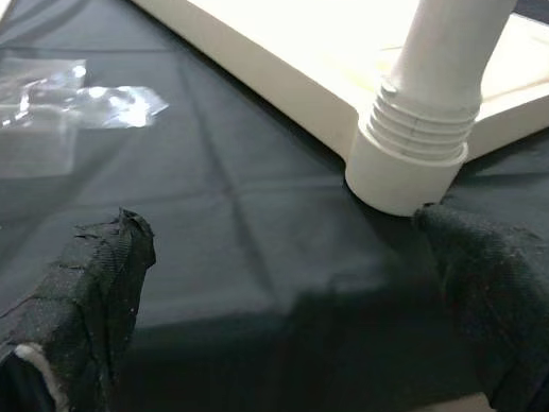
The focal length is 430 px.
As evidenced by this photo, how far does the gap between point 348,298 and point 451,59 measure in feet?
0.36

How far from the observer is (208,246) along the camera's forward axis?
0.19m

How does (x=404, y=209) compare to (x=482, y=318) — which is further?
(x=404, y=209)

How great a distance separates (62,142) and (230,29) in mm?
150

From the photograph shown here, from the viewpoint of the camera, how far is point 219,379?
0.18 m

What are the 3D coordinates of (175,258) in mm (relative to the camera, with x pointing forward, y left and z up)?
(186, 43, -23)

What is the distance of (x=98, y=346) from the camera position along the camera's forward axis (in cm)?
7.1

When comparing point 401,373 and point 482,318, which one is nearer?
point 482,318

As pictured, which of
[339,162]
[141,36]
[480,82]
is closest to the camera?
[480,82]

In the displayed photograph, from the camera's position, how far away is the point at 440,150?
206 mm

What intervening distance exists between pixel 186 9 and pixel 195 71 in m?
0.07

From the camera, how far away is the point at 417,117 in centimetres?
19.6

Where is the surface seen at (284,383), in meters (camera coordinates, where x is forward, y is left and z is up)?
(0.196, -0.004, -0.080)

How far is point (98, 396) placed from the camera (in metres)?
0.07

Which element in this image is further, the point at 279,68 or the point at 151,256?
the point at 279,68

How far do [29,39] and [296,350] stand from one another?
33.0cm

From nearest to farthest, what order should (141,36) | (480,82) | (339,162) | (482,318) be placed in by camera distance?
(482,318) → (480,82) → (339,162) → (141,36)

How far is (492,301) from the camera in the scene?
7.8 centimetres

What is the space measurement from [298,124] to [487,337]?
225 millimetres

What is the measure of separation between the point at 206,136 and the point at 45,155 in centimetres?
9.1

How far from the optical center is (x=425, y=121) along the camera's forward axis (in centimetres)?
19.6

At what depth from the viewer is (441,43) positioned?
0.581 feet

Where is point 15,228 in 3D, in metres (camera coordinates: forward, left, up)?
(0.185, 0.115, -0.010)
